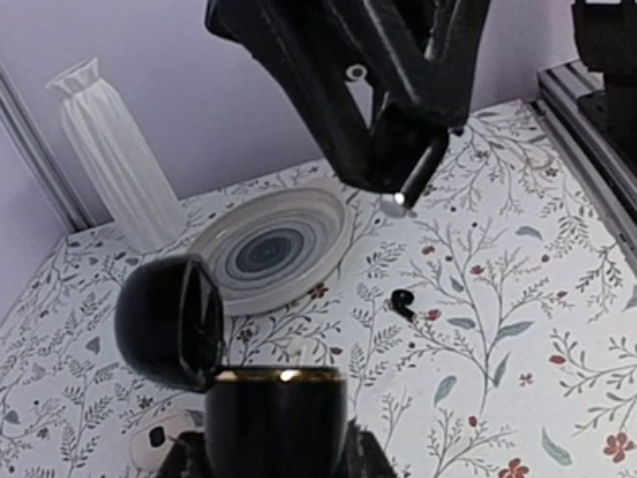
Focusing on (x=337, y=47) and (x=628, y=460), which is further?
(x=628, y=460)

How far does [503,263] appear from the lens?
43.5 centimetres

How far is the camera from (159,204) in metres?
0.65

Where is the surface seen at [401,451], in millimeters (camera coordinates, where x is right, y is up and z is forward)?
(54, -136, 335)

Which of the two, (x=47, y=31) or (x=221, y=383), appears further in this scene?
(x=47, y=31)

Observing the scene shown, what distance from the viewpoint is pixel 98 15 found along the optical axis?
0.65m

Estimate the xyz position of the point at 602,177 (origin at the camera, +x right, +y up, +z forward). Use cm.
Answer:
(26.8, 5.1, 47.3)

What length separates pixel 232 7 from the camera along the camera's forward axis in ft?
0.48

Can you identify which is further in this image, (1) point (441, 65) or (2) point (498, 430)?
(2) point (498, 430)

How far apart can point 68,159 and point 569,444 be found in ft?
2.54

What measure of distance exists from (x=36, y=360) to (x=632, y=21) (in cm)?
68.0

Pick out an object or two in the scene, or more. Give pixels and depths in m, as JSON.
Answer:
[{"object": "white vase", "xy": [120, 170], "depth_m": 0.604}, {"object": "glossy black charging case", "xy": [274, 459], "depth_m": 0.074}, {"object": "striped plate", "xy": [274, 248], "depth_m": 0.559}]

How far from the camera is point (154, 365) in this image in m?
0.08

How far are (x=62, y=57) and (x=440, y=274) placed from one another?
593mm

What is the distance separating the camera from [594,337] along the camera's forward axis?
343 millimetres

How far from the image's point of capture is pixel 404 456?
331 millimetres

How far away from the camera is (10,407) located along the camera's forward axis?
1.634 ft
